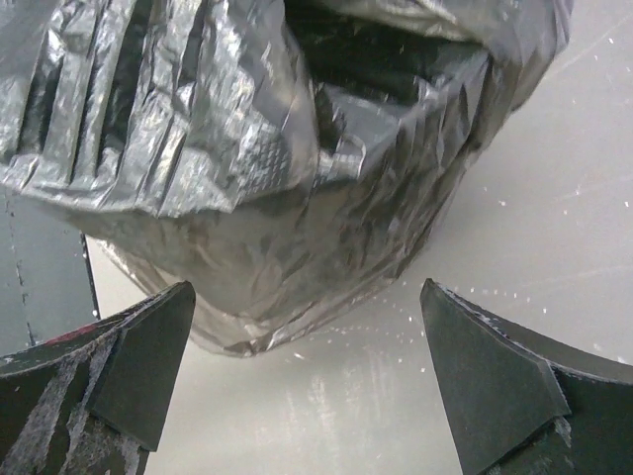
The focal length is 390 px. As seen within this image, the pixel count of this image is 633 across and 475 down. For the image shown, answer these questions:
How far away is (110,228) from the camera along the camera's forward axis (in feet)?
0.362

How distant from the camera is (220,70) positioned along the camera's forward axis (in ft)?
0.277

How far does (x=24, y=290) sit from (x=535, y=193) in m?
0.467

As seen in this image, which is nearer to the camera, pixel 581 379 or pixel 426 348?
pixel 581 379

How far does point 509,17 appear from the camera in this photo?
0.302 feet

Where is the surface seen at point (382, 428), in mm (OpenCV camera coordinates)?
(56, 160, 328)

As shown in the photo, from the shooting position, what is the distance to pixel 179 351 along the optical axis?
13.5 centimetres

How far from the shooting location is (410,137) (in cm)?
9.9

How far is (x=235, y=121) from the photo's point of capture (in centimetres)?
8.6

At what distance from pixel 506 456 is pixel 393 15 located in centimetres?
10.9

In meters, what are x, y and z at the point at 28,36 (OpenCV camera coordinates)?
(-0.071, -0.050, 0.094)

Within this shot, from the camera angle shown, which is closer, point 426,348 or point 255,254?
point 255,254

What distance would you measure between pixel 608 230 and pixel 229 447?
1.243 ft

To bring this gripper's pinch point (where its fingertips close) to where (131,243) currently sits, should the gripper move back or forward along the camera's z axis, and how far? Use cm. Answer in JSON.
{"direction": "back", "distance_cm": 2.8}

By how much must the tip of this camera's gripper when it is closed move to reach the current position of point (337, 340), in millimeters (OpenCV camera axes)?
(22, 67, 187)

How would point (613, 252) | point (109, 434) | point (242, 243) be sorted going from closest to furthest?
point (109, 434), point (242, 243), point (613, 252)

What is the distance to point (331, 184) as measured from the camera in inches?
3.81

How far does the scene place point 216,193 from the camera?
0.304 ft

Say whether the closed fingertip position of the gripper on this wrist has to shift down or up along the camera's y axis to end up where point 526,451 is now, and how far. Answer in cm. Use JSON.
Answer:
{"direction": "down", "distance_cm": 2.3}

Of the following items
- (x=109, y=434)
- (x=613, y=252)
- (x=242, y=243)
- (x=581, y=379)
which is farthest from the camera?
(x=613, y=252)

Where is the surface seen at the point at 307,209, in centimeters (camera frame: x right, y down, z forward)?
(-0.2, -0.8, 10.4)

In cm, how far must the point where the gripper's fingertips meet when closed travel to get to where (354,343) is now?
20.2

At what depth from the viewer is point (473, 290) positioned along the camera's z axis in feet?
1.095

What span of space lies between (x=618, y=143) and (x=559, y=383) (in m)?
0.367

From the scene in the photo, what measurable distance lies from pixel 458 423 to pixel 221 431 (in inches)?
10.89

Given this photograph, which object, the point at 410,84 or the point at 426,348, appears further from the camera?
the point at 426,348

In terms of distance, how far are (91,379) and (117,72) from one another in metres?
0.069
